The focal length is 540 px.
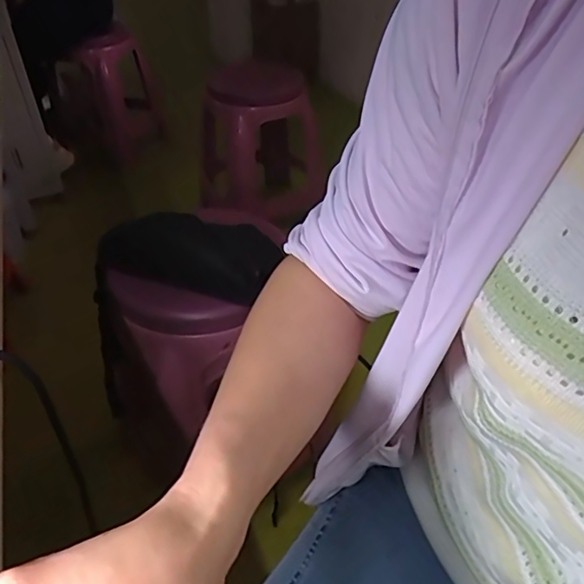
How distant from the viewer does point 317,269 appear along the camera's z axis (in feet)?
1.13

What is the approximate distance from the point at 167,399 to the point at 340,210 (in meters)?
0.62

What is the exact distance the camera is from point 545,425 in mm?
224

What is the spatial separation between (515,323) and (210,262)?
22.89 inches

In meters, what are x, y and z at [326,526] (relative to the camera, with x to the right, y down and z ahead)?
(0.029, 0.198, 0.453)

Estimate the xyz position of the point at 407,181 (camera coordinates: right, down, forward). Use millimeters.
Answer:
(58, -56, 270)

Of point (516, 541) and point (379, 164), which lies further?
point (516, 541)

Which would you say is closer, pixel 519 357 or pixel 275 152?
pixel 519 357

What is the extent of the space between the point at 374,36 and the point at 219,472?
2796 millimetres

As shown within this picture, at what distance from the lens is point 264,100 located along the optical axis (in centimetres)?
152.0

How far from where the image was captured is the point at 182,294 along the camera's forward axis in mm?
743

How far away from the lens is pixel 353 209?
0.31 metres

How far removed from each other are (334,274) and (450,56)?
0.14m

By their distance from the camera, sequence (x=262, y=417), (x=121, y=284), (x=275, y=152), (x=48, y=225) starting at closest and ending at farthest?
1. (x=262, y=417)
2. (x=121, y=284)
3. (x=48, y=225)
4. (x=275, y=152)

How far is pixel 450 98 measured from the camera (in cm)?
22.8

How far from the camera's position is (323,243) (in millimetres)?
329

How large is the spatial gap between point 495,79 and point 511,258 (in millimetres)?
70

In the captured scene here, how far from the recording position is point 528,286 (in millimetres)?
212

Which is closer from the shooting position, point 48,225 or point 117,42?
point 48,225

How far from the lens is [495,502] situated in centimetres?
32.5

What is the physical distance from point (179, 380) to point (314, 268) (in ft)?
1.67

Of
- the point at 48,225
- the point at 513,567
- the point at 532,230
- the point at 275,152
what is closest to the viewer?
the point at 532,230

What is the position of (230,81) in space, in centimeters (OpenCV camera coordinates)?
(-17.7, -60.9, 155.7)
